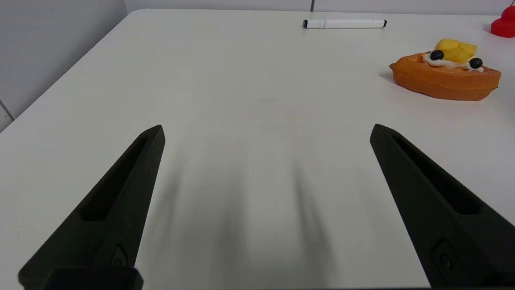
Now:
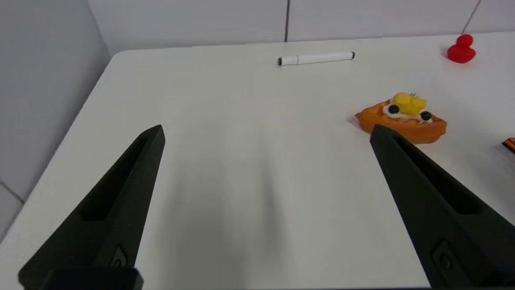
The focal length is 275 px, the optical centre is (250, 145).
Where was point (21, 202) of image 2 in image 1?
[10, 119]
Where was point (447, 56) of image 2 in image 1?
[490, 30]
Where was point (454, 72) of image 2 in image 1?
[498, 45]
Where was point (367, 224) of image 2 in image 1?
hidden
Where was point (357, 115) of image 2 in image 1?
[391, 66]
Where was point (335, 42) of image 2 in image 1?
[364, 14]
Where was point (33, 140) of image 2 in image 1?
[34, 60]
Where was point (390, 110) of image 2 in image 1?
[432, 57]
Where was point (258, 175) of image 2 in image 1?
[278, 114]
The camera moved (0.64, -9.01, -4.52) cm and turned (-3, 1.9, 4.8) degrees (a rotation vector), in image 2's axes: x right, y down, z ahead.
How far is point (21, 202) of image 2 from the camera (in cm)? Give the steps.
In image 1: (10, 119)
Lens distortion: small
With the camera's turn undone = (10, 119) rotated by (3, -1.9, -4.8) degrees = (-10, 125)
Disparity in y = 125 - 202 = -77 px
Pixels from centre = 125 - 145 = -20 px
Depth = (focal length * move down - pixels from centre * move ahead) / disparity = (275 * (-9.01) - (-20) * (-4.52)) / (-77) = (-2477.75 - 90.4) / (-77) = -2568.15 / (-77) = 33.4 cm
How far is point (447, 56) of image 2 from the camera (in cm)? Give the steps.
In image 1: (490, 30)
Lens distortion: small
With the camera's turn undone = (490, 30) rotated by (3, -1.9, -4.8) degrees = (469, -3)
Disparity in y = -3 - 56 = -59 px
Pixels from centre = -3 - 145 = -148 px
Depth = (focal length * move down - pixels from centre * move ahead) / disparity = (275 * (-9.01) - (-148) * (-4.52)) / (-59) = (-2477.75 - 668.96) / (-59) = -3146.71 / (-59) = 53.3 cm
